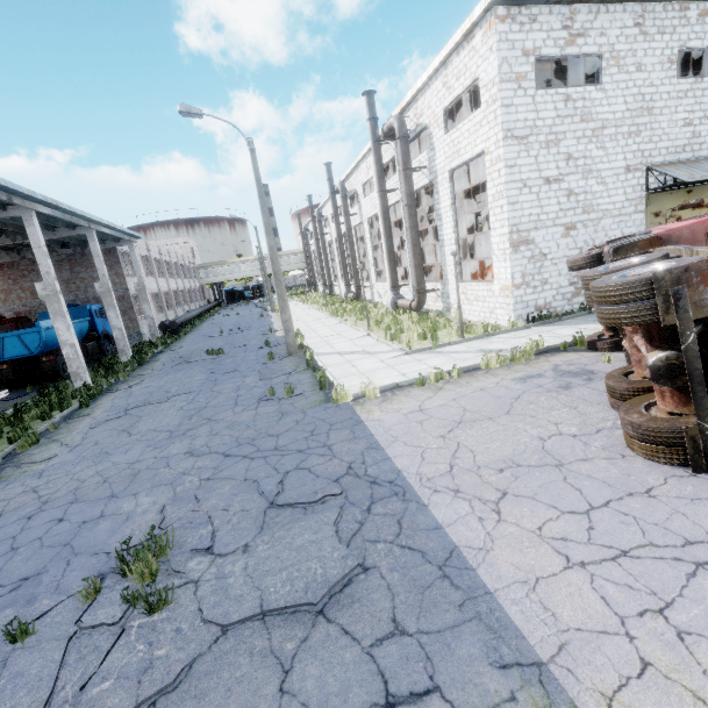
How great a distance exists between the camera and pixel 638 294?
4845 millimetres

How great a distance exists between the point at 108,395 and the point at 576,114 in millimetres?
20927

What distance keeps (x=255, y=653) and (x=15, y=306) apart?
34199 millimetres

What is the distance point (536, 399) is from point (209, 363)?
14712mm

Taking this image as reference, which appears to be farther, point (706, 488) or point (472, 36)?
point (472, 36)

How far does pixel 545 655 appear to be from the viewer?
3.15 meters

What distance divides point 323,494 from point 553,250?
13.8m

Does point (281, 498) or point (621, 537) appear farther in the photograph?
point (281, 498)

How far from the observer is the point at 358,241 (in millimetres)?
34579

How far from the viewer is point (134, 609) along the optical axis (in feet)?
14.0

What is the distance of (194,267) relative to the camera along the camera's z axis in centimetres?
6207

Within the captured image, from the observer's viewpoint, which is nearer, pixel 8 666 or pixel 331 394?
pixel 8 666

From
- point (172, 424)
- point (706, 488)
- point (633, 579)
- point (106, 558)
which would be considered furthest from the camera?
point (172, 424)

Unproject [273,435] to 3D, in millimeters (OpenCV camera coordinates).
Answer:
(-1825, 1847, 8442)

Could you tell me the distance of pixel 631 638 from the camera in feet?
10.4

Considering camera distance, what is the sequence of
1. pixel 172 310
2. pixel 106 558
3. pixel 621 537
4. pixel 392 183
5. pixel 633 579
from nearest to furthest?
pixel 633 579
pixel 621 537
pixel 106 558
pixel 392 183
pixel 172 310

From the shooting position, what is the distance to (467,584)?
3.93m

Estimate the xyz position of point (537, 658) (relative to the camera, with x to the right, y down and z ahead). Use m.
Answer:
(1.54, 2.55, 3.13)

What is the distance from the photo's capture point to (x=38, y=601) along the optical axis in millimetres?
4533

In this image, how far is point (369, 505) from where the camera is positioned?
5463mm

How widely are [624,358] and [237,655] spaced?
10476 mm

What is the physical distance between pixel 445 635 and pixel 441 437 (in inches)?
153

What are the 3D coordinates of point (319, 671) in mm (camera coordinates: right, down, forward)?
(-310, 2815, 3303)
